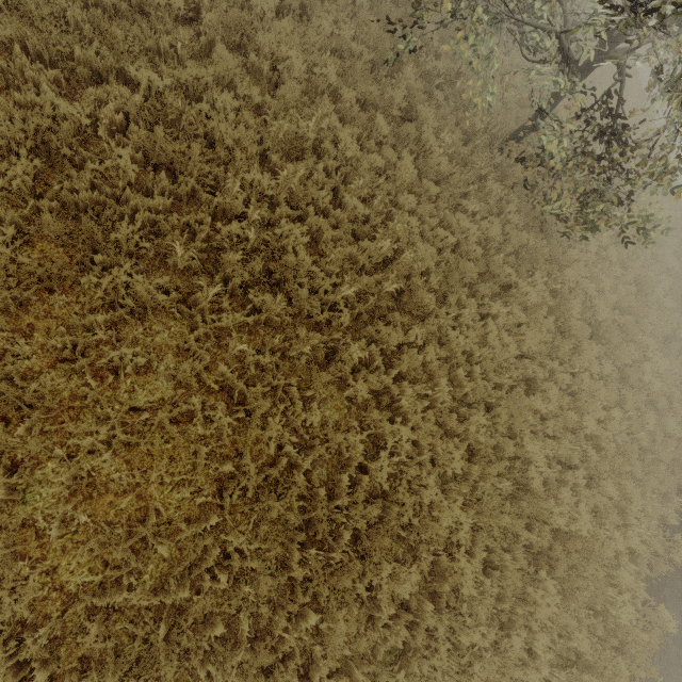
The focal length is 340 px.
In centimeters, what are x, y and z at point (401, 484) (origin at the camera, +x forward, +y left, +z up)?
(570, -101, -240)

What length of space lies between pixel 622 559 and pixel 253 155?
11.5 metres

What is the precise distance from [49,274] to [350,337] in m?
4.10

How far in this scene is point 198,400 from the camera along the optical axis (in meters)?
4.38

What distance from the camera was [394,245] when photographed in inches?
250

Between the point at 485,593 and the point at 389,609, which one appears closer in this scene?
the point at 389,609

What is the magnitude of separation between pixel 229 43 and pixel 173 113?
2.53 meters

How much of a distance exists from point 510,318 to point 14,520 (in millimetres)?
8793

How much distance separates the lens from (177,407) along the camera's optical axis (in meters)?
4.40

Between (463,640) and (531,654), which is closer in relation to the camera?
(463,640)

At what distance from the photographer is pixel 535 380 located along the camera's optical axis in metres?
8.11

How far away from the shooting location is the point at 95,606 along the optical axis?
355 centimetres

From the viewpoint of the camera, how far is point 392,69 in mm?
8680

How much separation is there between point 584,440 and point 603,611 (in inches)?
134

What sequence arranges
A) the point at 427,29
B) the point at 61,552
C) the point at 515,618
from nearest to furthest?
the point at 61,552, the point at 515,618, the point at 427,29

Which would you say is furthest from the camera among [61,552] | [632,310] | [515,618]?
[632,310]

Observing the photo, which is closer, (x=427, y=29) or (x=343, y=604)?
(x=343, y=604)

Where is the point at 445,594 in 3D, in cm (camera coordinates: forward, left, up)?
(527, -162, -391)

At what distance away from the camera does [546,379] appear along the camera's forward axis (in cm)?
843

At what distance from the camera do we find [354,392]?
5.58m

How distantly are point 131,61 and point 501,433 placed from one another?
924cm

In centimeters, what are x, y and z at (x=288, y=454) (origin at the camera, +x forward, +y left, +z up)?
(484, 75, -161)

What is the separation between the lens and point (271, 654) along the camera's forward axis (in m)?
3.96
